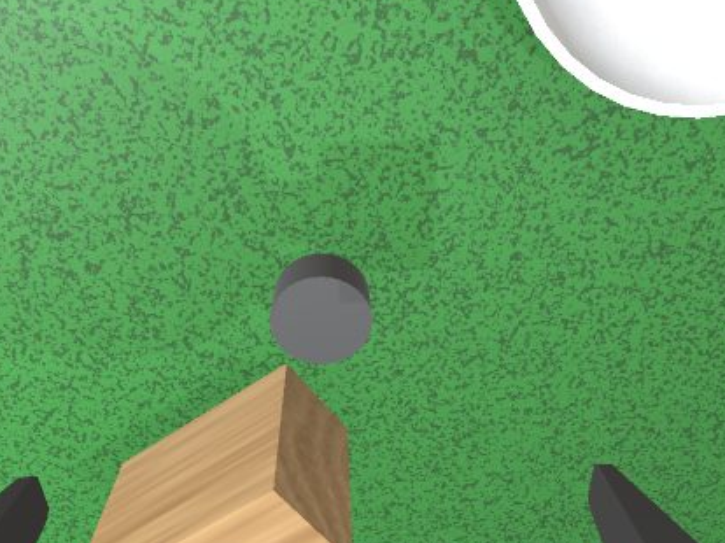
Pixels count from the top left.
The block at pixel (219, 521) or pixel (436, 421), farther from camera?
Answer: pixel (436, 421)
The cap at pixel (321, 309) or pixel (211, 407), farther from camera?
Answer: pixel (211, 407)
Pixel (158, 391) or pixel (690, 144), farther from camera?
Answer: pixel (158, 391)
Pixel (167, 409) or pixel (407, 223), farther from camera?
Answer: pixel (167, 409)
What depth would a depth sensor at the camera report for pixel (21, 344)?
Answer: 20.5 centimetres
